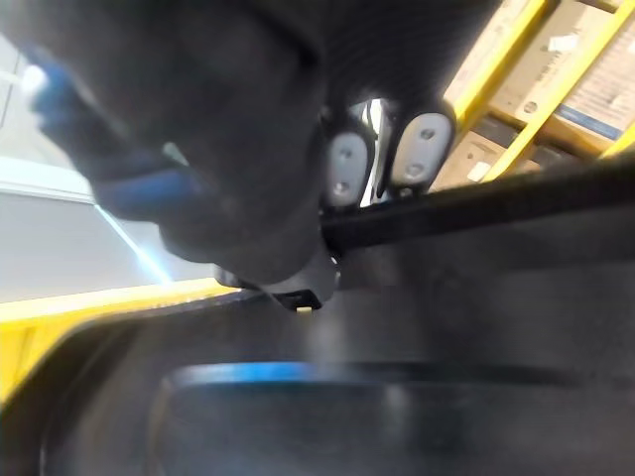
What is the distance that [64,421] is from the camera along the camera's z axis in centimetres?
15.3

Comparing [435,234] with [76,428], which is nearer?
[435,234]

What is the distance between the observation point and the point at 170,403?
5.33 inches

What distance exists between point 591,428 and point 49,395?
226mm

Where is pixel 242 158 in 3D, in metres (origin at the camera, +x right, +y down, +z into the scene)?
(-0.010, -0.013, 0.043)

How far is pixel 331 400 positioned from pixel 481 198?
0.275 ft

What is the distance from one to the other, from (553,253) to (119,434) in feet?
0.644

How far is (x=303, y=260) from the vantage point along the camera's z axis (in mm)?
70

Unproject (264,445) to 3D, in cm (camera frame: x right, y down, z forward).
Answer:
(-1.7, 7.5, 11.4)

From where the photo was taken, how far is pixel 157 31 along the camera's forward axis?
0.102 ft

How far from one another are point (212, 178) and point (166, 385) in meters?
0.130

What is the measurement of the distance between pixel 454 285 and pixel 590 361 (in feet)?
0.138

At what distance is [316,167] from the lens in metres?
0.055

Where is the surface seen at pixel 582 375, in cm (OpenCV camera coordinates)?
(8.0, 3.8, 8.7)

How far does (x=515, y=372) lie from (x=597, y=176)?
0.202 feet

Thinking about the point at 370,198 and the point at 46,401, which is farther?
the point at 46,401

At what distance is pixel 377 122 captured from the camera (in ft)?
0.264

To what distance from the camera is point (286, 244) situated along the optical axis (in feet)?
0.204

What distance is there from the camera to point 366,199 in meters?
0.095

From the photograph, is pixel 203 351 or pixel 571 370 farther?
pixel 203 351

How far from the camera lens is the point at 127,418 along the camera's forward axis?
145 millimetres
